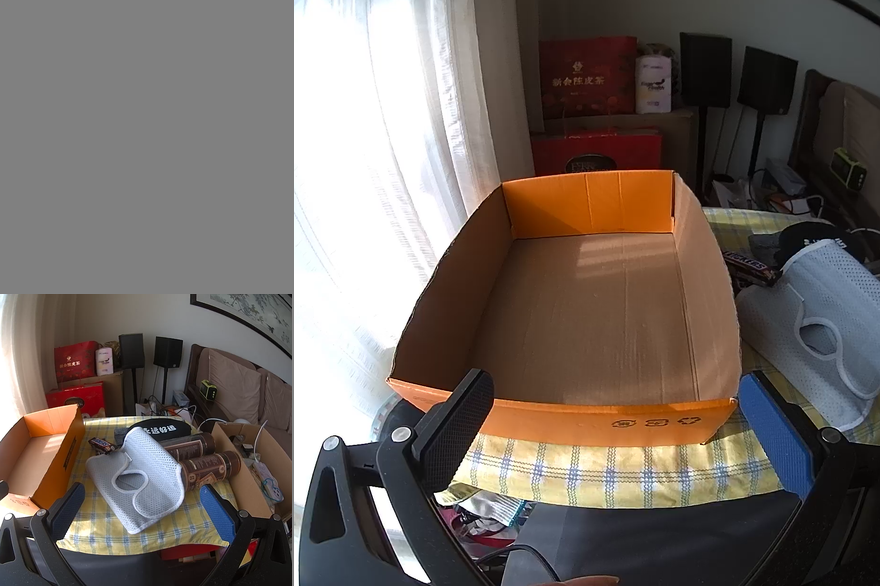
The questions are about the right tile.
The open orange cardboard box at <589, 314> closer than 60cm to the lens? True or false?
True.
The surface at <464, 135> closer than 50cm to the lens? True or false?
True.
The surface at <558, 352> closer than 60cm to the lens? True or false?
True.
The surface at <683, 274> closer than 20cm to the lens? True or false?
False.
The surface at <555, 292> closer than 23cm to the lens? True or false?
False.
The surface at <454, 385> closer than 10cm to the lens? True or false?
False.
